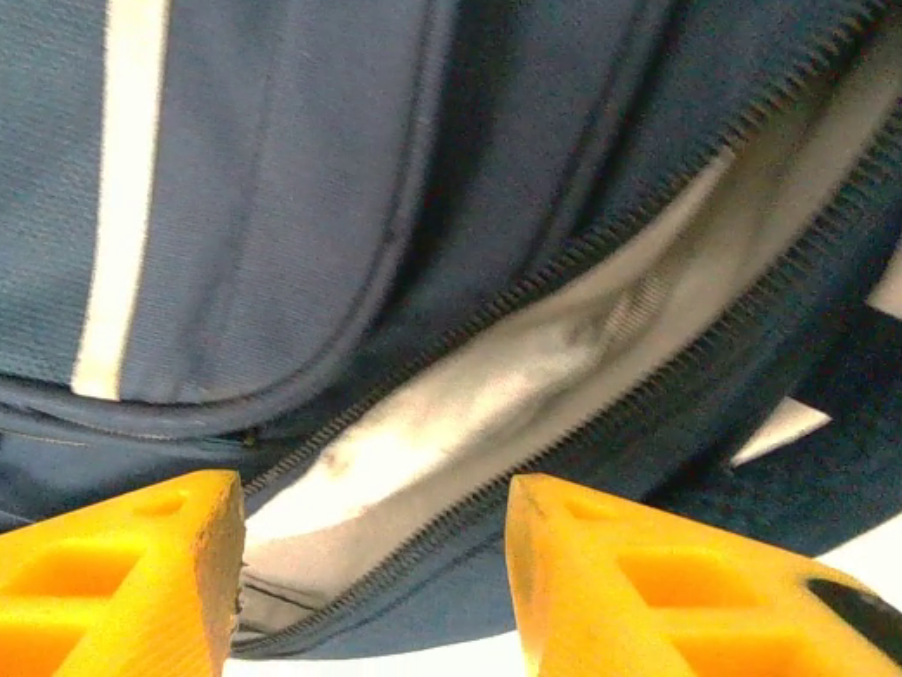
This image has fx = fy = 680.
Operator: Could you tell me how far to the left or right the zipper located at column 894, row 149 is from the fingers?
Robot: right 6.1 centimetres
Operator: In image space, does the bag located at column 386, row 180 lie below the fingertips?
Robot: no
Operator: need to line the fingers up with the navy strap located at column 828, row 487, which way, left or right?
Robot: right
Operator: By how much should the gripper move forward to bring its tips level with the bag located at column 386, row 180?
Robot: 4.7 centimetres
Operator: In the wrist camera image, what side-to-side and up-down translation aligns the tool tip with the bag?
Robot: right 0.2 centimetres; up 3.0 centimetres
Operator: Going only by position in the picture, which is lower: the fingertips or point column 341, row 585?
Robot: point column 341, row 585
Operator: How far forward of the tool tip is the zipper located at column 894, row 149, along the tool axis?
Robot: 0.9 centimetres
